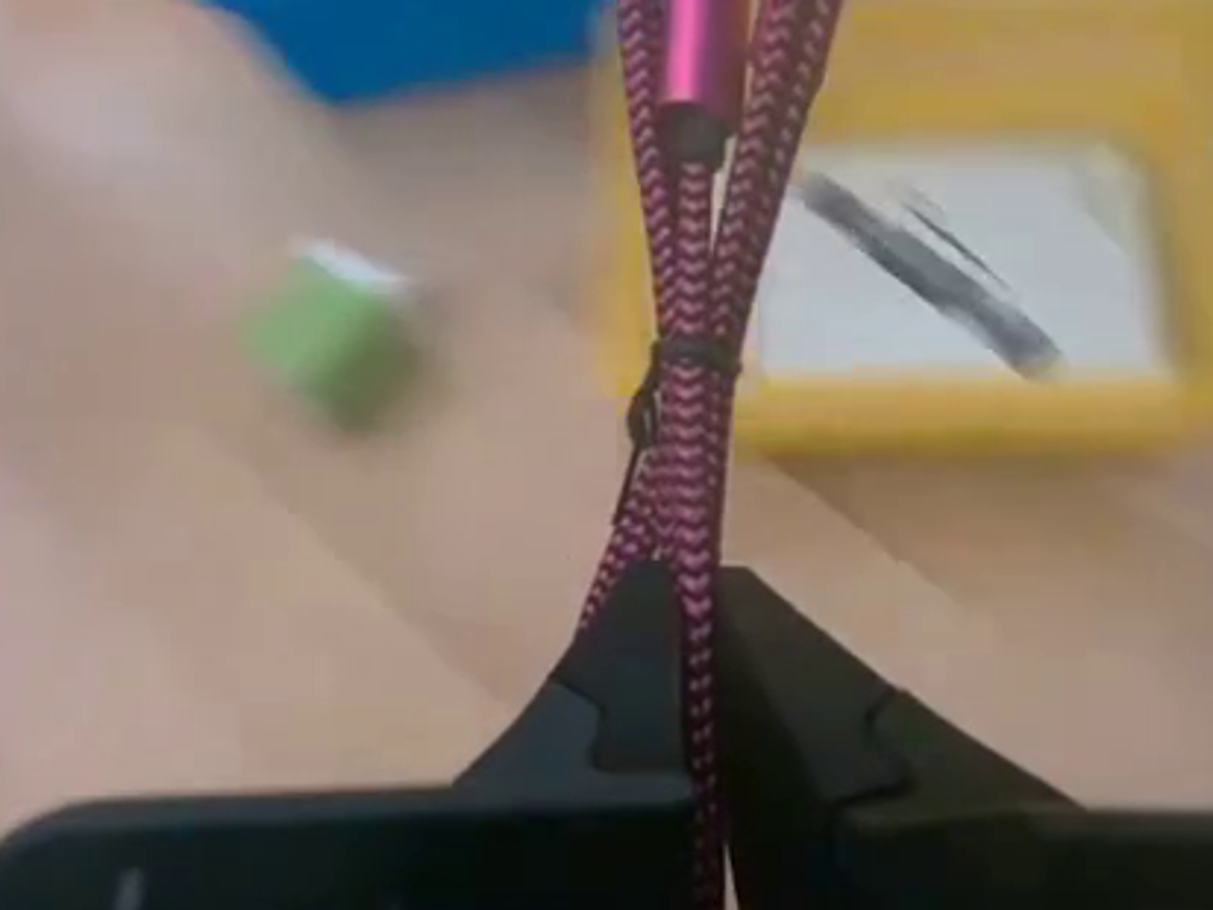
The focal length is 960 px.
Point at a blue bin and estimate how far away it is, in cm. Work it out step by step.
Location: (386, 22)
Edge pixels: (251, 26), (591, 26)
Size in pixels = 591 - 251 = 340 px
Actual size ≈ 10.0 cm
Depth = focal length * actual size / size in pixels = 960 * 10.0 / 340 = 28.2 cm
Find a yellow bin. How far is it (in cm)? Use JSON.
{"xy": [1058, 283], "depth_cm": 24.5}
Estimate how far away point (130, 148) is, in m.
0.326
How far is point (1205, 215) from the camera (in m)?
0.230
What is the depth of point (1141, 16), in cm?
23.4
